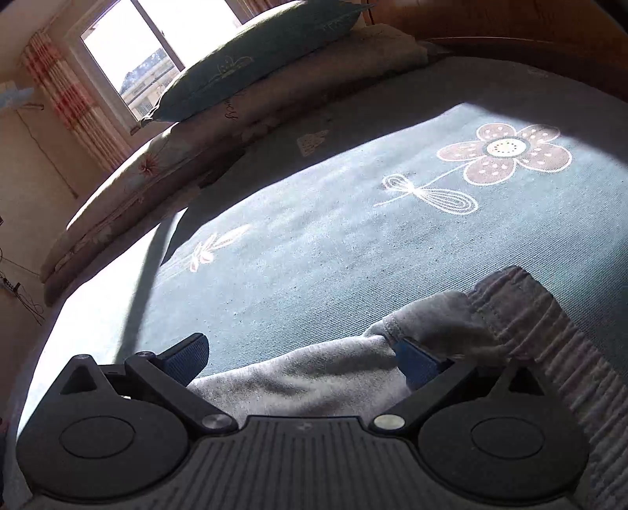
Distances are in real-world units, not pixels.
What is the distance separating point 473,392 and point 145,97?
284.7 centimetres

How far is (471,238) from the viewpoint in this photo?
0.634 feet

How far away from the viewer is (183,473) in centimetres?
4.0

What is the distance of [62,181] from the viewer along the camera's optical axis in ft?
6.016

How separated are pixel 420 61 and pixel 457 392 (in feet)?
2.748

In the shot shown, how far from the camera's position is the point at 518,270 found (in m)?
0.118

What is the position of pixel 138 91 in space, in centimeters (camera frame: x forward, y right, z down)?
(192.4, -145.7, -157.2)

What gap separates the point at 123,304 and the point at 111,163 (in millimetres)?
2316

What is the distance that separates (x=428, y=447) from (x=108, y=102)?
2920 millimetres

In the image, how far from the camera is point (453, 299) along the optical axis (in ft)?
0.438

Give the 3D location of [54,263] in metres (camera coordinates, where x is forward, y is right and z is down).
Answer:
(1.028, -1.202, -0.033)

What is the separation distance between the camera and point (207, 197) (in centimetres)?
60.8

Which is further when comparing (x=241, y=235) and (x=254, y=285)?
(x=241, y=235)

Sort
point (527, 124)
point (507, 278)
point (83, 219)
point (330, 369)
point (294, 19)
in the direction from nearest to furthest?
point (507, 278) < point (330, 369) < point (527, 124) < point (294, 19) < point (83, 219)

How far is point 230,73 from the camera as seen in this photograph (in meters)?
0.640

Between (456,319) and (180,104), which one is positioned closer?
(456,319)

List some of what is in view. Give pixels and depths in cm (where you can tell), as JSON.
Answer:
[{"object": "window", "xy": [130, 51]}, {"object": "rolled floral quilt", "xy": [165, 172], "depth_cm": 82.1}, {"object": "ribbed cuff", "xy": [550, 325], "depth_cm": 9.0}]

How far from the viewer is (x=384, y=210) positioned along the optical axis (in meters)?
0.270
